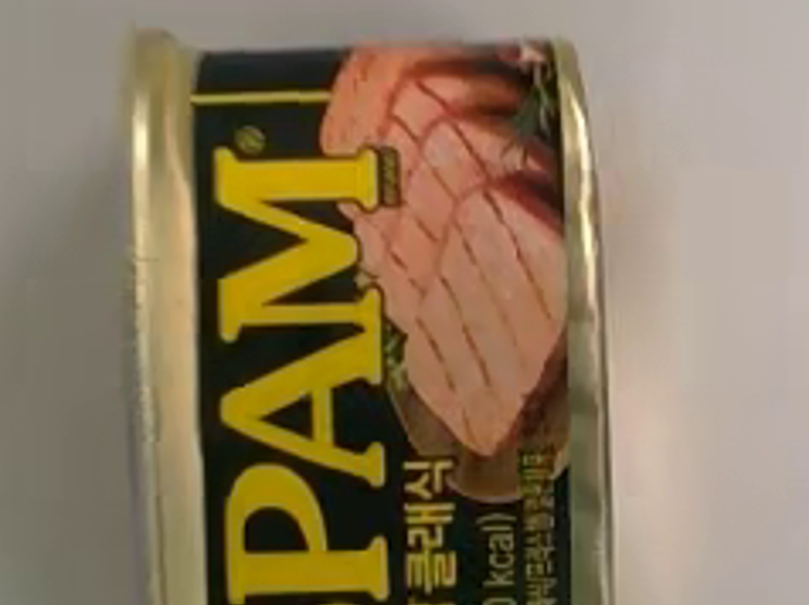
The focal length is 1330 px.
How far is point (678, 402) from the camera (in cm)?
18.9
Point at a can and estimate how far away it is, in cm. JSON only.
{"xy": [368, 324], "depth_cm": 14.1}
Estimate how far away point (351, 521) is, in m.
0.141
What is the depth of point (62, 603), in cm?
19.1
